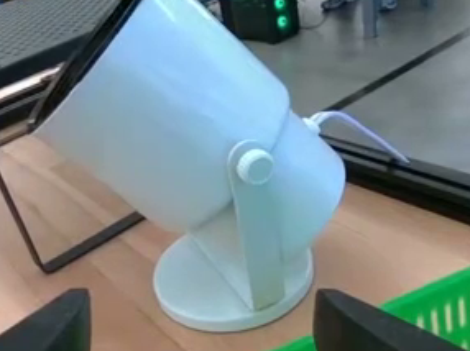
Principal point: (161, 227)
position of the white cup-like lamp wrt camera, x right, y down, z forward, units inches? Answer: (0.1, -1.9, 9.3)
